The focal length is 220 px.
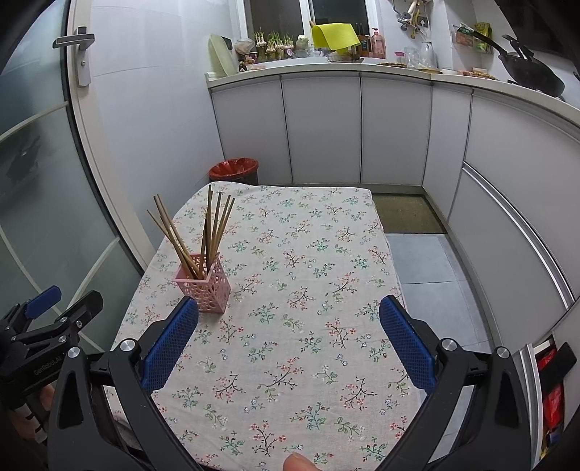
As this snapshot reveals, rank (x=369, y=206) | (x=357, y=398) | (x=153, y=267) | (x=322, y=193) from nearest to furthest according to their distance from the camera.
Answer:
(x=357, y=398), (x=153, y=267), (x=369, y=206), (x=322, y=193)

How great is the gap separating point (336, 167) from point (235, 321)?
3.422 ft

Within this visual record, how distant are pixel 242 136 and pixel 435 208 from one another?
114.6cm

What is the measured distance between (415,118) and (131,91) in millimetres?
1293

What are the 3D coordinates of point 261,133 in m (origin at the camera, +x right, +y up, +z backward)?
(-0.156, 0.563, -1.129)

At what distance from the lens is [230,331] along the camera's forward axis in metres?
0.375

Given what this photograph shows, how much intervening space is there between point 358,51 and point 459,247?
1.400 metres

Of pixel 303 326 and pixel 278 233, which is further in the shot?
pixel 278 233

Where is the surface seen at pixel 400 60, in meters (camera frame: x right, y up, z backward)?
(0.773, 1.229, -1.047)

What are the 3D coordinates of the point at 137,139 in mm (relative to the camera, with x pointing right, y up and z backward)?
(-522, 333, -580)

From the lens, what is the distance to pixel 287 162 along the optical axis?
122.0cm

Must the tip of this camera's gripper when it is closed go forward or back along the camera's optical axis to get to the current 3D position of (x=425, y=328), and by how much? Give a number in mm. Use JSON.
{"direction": "back", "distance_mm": 53}

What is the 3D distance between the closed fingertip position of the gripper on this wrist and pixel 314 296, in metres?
0.305

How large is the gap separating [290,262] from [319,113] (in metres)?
0.875

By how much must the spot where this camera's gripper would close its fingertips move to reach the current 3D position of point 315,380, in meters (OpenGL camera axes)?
(0.037, -0.184, -0.159)

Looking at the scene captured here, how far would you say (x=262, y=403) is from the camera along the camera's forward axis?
267 millimetres

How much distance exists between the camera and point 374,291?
16.06 inches

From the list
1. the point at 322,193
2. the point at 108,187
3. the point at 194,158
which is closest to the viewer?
the point at 108,187

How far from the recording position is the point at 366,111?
96.9 centimetres

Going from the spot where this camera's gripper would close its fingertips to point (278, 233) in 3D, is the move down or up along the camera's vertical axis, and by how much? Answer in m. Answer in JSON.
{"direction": "up", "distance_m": 0.044}

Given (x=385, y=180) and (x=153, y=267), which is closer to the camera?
(x=153, y=267)

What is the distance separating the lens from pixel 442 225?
3.291 ft

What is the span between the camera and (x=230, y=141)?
3.866 feet

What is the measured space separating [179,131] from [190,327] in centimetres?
97.0

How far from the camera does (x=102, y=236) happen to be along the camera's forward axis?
0.390 meters

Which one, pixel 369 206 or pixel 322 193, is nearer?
pixel 369 206

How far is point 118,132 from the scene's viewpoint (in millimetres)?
486
